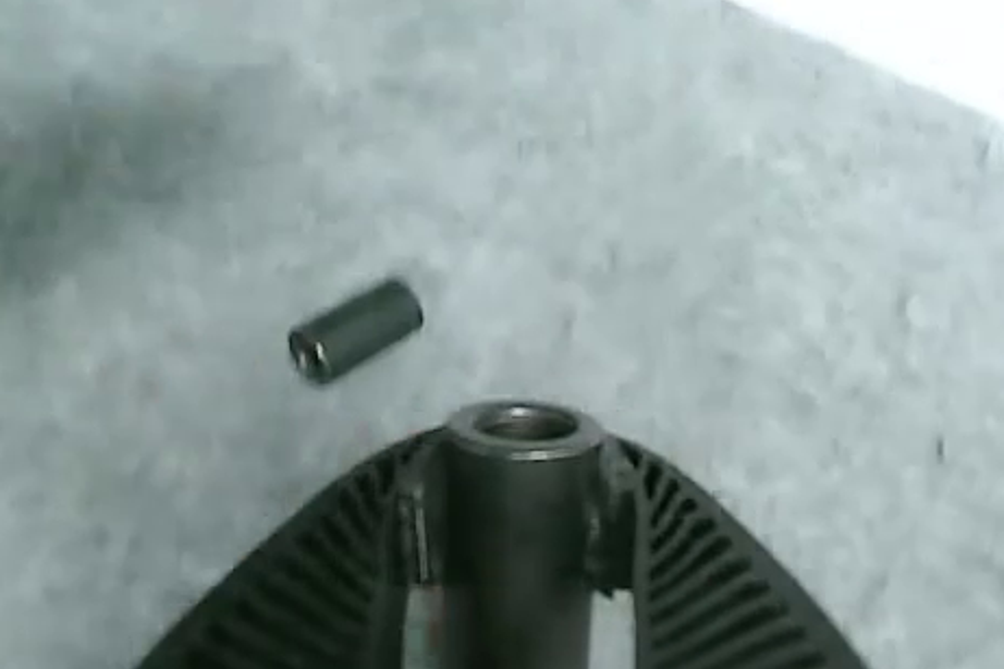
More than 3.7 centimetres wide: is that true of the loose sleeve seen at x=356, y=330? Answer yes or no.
No.
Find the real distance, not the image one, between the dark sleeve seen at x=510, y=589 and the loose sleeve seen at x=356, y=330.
15.7 centimetres.
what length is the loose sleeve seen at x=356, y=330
3.7 centimetres.
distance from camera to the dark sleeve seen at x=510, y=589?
11.4 centimetres.
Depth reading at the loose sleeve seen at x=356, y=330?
26.2 centimetres.
